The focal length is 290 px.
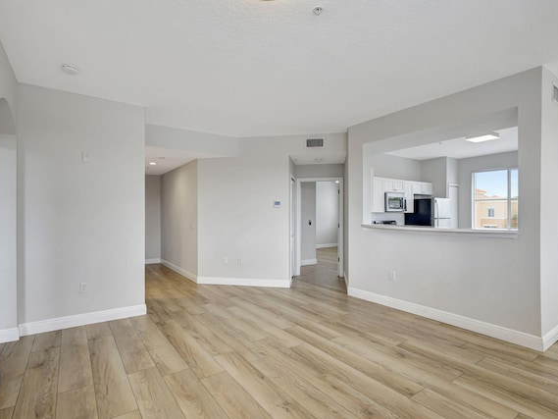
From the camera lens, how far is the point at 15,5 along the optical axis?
6.57 ft

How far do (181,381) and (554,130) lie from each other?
439cm

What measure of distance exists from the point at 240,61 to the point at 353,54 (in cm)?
105

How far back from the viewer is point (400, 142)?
4.50 metres

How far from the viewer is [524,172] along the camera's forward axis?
9.82 ft

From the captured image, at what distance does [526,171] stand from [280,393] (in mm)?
3164

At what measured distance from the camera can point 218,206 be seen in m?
5.58

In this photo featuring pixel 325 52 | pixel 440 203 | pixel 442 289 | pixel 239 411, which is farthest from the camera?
pixel 440 203

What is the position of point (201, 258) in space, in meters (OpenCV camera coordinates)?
(-1.52, 0.96, 5.62)

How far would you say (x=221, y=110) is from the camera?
4.10 m

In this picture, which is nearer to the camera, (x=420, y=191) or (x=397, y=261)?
(x=397, y=261)

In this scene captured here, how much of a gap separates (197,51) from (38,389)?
305 cm

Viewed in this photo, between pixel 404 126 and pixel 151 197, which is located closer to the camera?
pixel 404 126

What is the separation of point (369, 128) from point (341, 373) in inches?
138

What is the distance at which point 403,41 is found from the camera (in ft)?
8.05

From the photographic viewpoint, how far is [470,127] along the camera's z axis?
12.1 feet

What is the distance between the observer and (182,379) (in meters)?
2.37

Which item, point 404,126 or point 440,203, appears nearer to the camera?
point 404,126

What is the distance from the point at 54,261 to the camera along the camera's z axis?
3320mm

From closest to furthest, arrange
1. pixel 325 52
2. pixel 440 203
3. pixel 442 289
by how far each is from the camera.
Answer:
pixel 325 52
pixel 442 289
pixel 440 203

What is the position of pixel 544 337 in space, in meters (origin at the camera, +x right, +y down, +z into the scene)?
(2.64, 1.27, 2.92)

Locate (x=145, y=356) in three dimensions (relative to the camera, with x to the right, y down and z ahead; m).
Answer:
(-1.28, 1.41, 2.75)

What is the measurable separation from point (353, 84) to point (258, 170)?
103 inches
